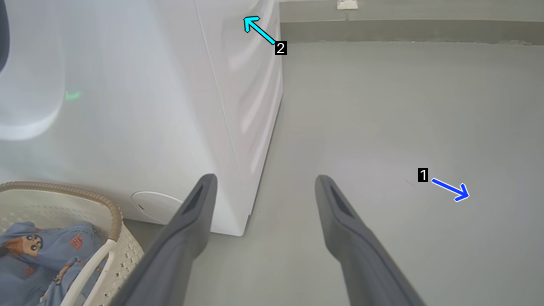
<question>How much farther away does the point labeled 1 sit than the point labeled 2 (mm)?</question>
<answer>120 millimetres more distance.</answer>
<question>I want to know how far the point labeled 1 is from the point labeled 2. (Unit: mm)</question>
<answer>472 millimetres</answer>
